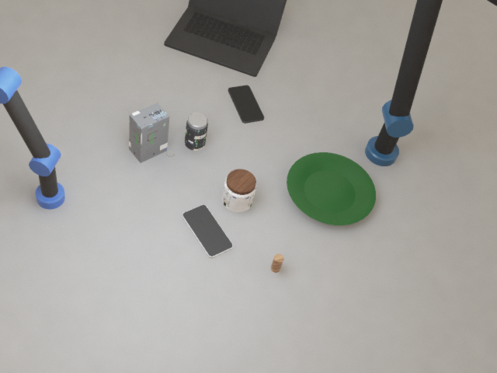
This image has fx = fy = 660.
Comparing how far the phone at (245, 104) and the box at (148, 132) are from the camera, the farther is the phone.
The scene depth at the jar at (196, 131) is 1.89 m.
The range from the camera to point (283, 249) is 1.80 m.
From the lens, point (363, 172) is about 1.98 m away.
Going straight from point (283, 249) to point (235, 196) covers 0.19 m.
The distance from the camera to point (450, 253) is 1.87 m.
Between point (137, 112) and point (370, 107), the one closer to the camera is point (137, 112).
